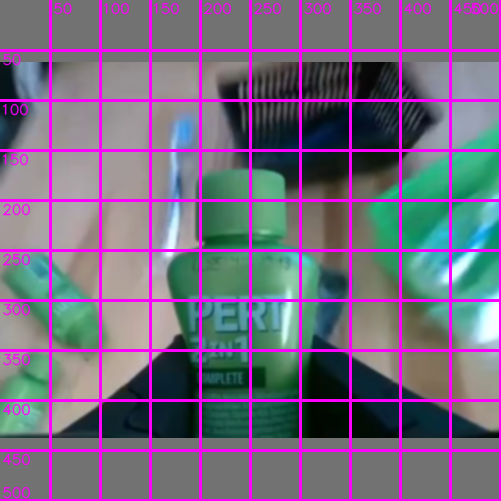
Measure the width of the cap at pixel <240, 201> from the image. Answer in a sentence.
My estimate is 0.8 in.
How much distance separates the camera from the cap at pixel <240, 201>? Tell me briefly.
About 3.6 in from the camera.
